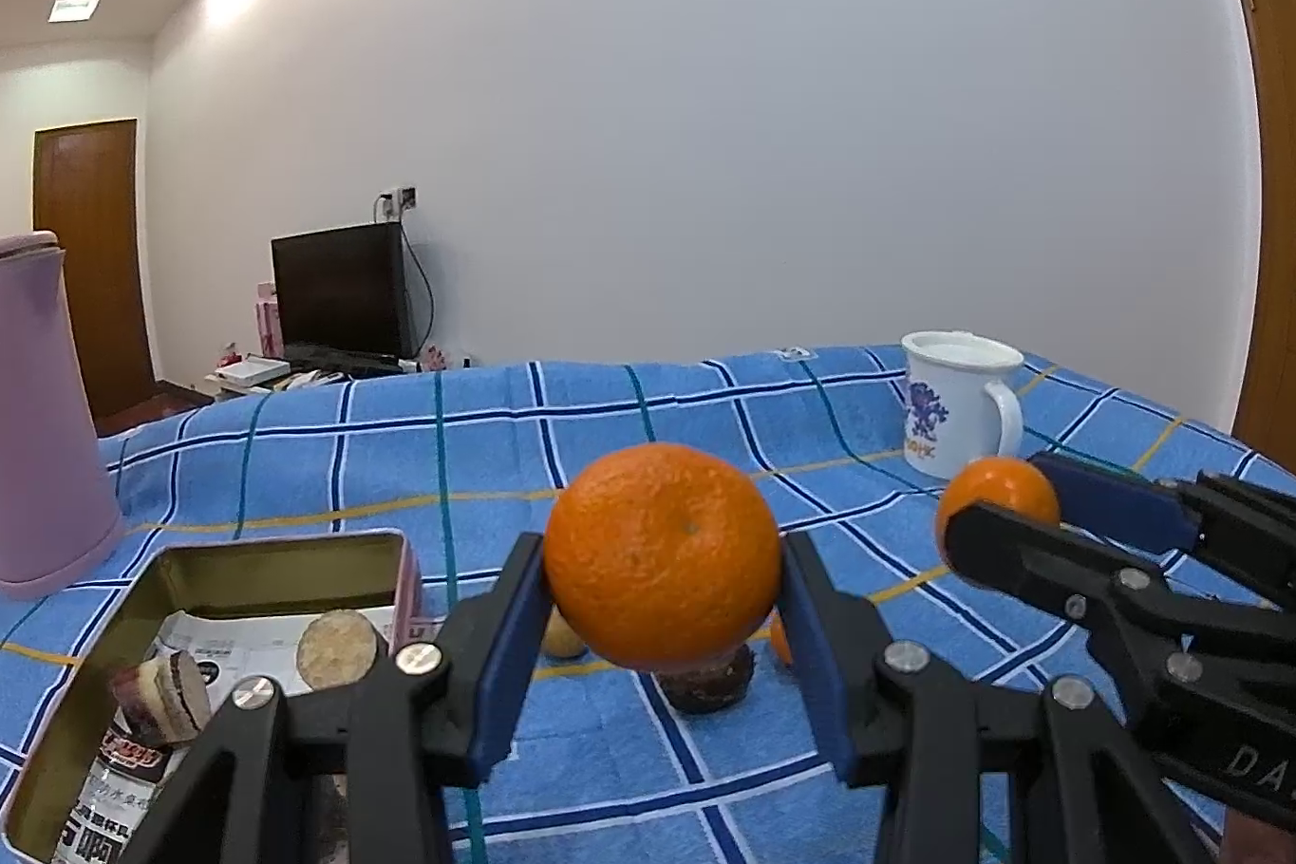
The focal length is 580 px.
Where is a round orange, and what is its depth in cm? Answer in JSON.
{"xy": [664, 555], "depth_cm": 9.6}
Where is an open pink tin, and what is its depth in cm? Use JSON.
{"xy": [206, 663], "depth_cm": 19.2}
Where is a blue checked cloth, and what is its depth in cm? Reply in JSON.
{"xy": [586, 777], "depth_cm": 17.2}
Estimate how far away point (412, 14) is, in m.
1.503
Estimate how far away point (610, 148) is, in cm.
140.0
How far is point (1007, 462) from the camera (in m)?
0.130
